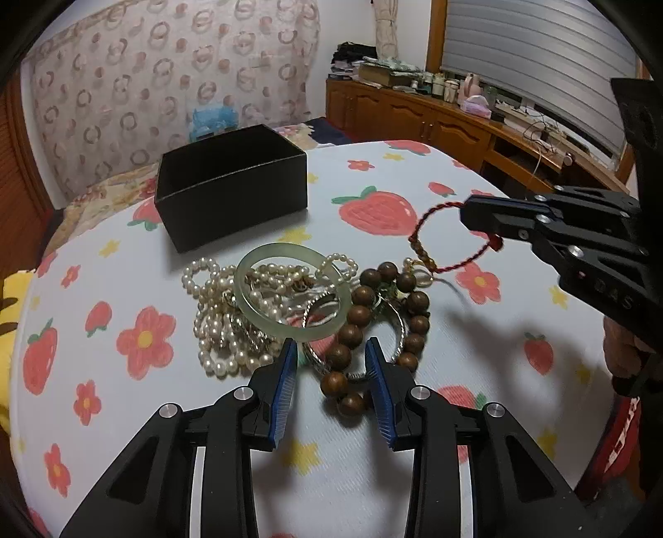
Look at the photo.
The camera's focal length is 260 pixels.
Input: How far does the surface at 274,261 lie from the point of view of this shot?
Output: 7 in.
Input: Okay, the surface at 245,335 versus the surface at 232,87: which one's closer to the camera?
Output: The surface at 245,335.
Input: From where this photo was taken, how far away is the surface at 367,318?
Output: 5 in.
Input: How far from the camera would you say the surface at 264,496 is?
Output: 4 in.
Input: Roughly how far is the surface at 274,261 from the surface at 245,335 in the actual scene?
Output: 3 in.
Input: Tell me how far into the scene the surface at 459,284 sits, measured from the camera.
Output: 7 in.
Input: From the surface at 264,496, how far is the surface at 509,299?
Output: 9 in.
